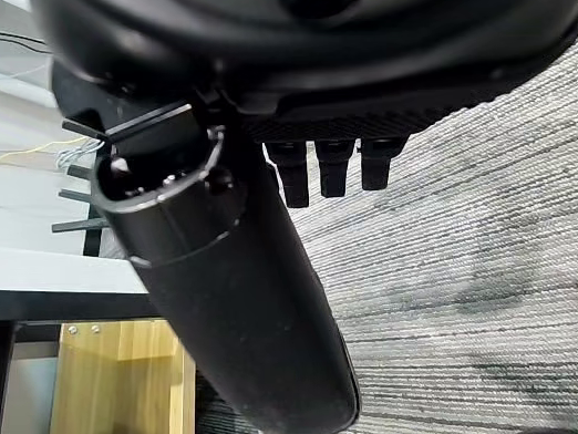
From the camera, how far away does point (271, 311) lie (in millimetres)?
75

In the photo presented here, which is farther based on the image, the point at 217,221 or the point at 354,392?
the point at 354,392

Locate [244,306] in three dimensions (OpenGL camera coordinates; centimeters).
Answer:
(-1.0, -1.9, -7.2)

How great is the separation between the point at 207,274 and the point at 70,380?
642mm

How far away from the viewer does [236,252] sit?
67mm

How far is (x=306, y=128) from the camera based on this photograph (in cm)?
6.9

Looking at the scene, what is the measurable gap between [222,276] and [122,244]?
0.02 m

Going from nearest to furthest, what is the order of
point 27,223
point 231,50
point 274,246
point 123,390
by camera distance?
point 231,50 → point 274,246 → point 123,390 → point 27,223

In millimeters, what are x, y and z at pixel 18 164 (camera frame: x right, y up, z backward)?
(-786, 153, -986)

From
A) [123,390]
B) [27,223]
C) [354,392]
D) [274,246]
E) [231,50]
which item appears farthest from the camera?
[27,223]

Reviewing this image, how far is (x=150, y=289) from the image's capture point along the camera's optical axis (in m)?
0.07

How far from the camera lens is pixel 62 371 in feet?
1.79

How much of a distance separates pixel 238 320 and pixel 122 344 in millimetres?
622

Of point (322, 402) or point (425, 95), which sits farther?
point (322, 402)

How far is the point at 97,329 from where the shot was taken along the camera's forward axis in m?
0.59

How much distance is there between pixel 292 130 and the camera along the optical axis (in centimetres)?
6.8

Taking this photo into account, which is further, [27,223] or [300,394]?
[27,223]

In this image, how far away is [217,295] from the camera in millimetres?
69

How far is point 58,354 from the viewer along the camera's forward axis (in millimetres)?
567

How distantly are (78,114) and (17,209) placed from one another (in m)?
1.14

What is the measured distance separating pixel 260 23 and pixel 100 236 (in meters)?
1.18

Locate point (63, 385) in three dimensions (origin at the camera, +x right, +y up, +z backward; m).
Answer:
(-0.364, -0.273, -0.540)
